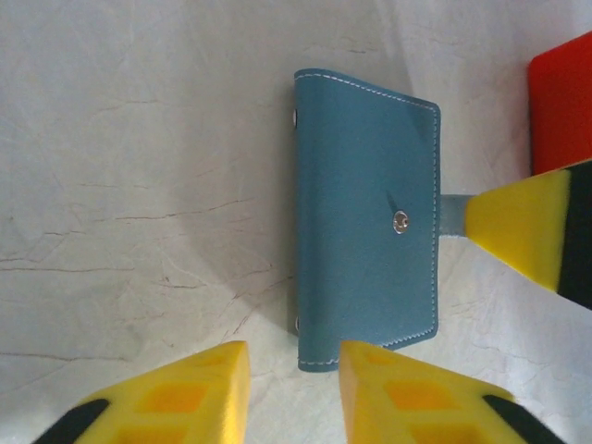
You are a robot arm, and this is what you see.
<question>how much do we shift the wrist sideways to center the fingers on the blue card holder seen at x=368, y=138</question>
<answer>2.9 centimeters right.</answer>
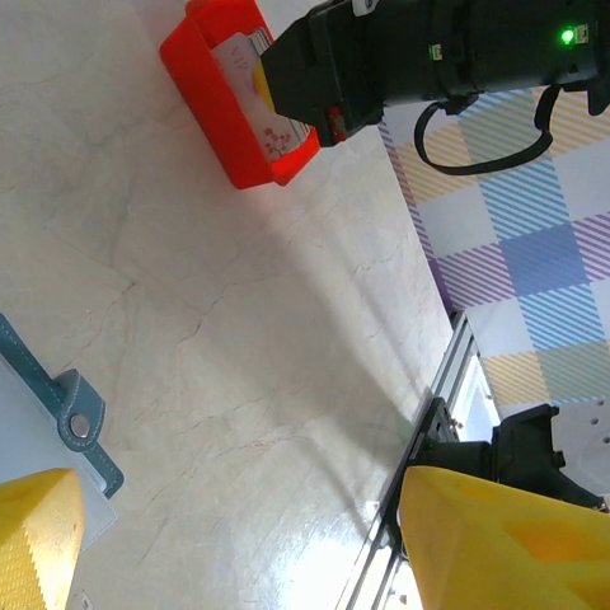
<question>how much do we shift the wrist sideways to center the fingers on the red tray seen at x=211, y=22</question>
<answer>1.7 centimeters left.</answer>
